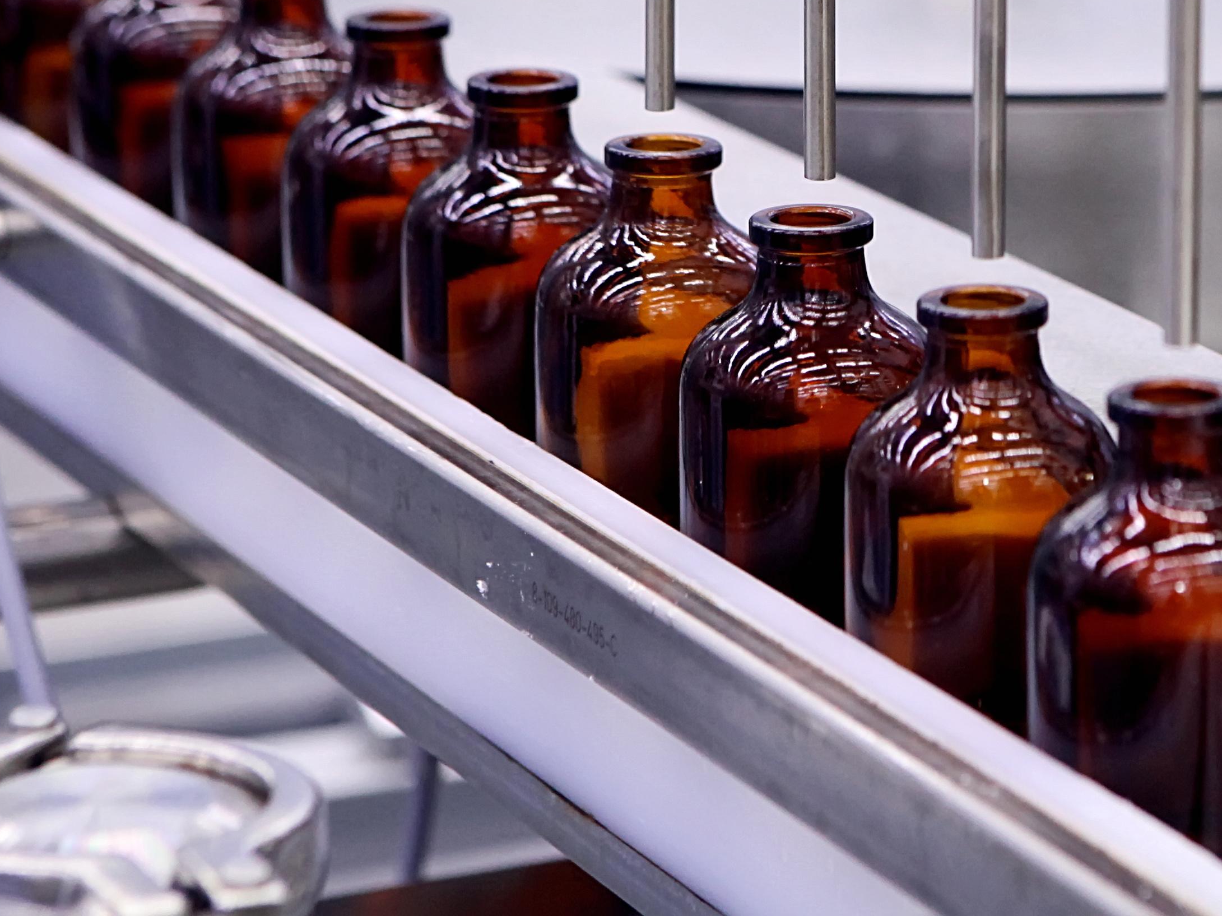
What depth does the camera see the amber glass bottle at <1173, 612> at? Round it.
0.82 meters
